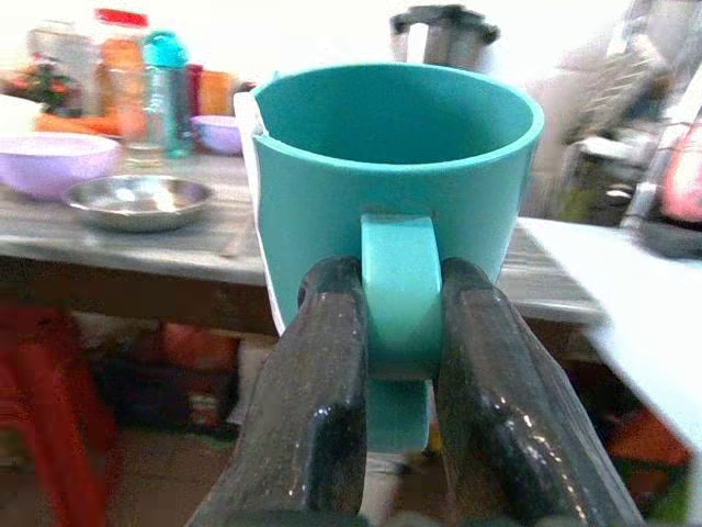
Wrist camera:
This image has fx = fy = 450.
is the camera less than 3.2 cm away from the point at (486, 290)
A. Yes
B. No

B

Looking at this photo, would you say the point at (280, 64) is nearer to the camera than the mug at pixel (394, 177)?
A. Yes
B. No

B

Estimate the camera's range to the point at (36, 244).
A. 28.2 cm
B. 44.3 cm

B

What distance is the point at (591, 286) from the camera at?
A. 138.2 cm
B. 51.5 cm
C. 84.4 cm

B

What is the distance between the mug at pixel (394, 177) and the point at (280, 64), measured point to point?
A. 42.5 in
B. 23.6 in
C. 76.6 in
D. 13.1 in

A

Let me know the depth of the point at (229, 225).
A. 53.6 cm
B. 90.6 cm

A

